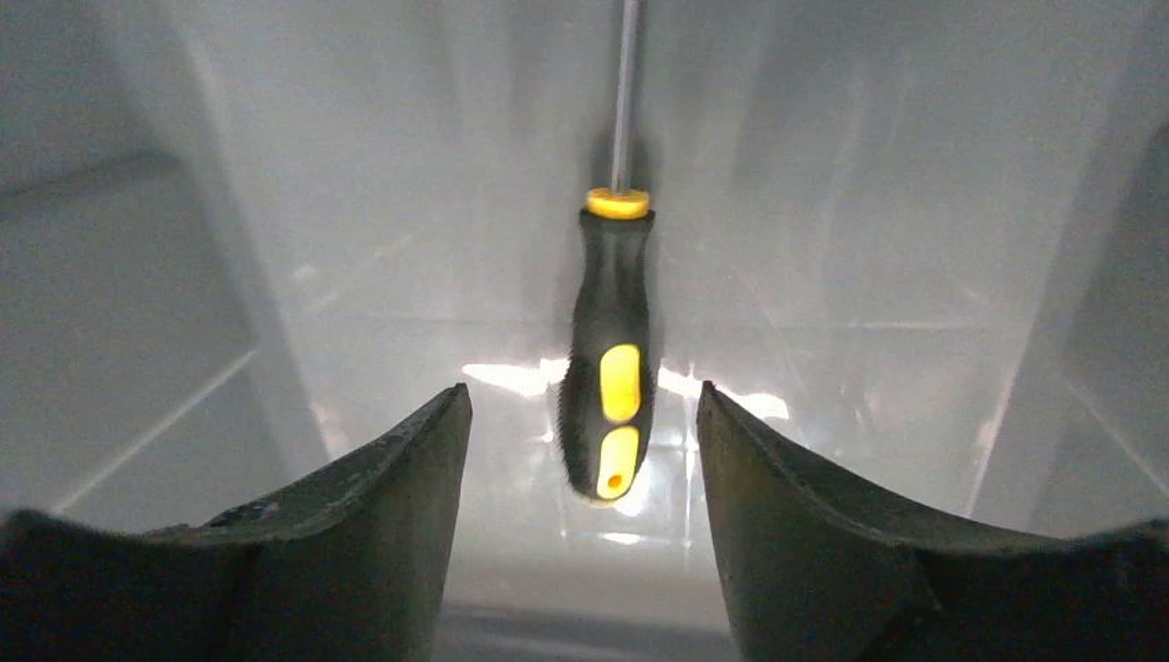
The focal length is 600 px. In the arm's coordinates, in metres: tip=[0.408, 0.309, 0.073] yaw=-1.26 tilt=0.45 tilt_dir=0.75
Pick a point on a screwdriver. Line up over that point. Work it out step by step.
Screwdriver: pixel (607, 386)
Where the gripper would land: (600, 351)
Offset right in the image ~ 0.002 m
Offset up in the image ~ -0.010 m
Image right, in the arm's axes = (cos(yaw), sin(yaw)) = (cos(-1.26), sin(-1.26)) = (0.306, -0.952)
Image up, in the arm's axes = (-sin(yaw), cos(yaw)) = (0.952, 0.306)
Move = offset right * image right + offset up * image up = 0.002 * (0.306, -0.952) + (-0.010) * (0.952, 0.306) = (-0.009, -0.005) m
Goal = tip + move = (0.408, 0.309) + (-0.009, -0.005) = (0.399, 0.304) m
Distance to move = sqrt((-0.009)**2 + (-0.005)**2) = 0.010 m
Lined up already (within 0.02 m)? 0.010 < 0.02, so yes
